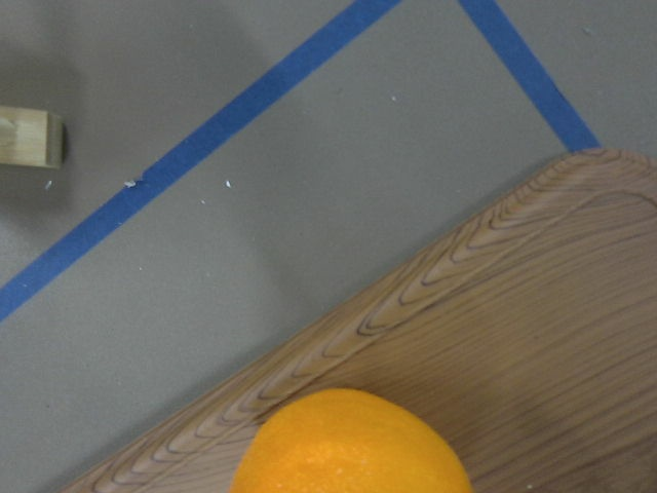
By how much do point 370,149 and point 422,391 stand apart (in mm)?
86

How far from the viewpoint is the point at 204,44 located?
16.9cm

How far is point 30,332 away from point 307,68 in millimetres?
143

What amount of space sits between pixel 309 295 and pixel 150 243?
0.203 ft

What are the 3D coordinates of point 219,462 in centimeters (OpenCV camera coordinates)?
(-3.9, 7.6, 16.9)

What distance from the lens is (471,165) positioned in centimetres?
16.9

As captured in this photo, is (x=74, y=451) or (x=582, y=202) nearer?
(x=582, y=202)

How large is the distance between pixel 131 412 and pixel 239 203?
9.0 cm

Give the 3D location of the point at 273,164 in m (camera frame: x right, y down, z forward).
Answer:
(-0.020, -0.030, 0.172)

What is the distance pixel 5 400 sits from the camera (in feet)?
0.603

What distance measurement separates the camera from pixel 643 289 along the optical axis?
15.6 centimetres

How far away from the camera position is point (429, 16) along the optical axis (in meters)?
0.165

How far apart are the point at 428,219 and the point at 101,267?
12.2cm

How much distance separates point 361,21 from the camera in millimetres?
166

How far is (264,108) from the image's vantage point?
0.170 metres

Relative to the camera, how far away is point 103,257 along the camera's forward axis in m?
0.177

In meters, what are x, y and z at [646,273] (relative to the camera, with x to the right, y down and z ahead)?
(0.104, 0.008, 0.156)

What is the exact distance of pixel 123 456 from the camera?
0.177m

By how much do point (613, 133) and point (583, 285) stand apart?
2.17 inches

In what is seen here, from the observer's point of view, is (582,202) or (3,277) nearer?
(582,202)
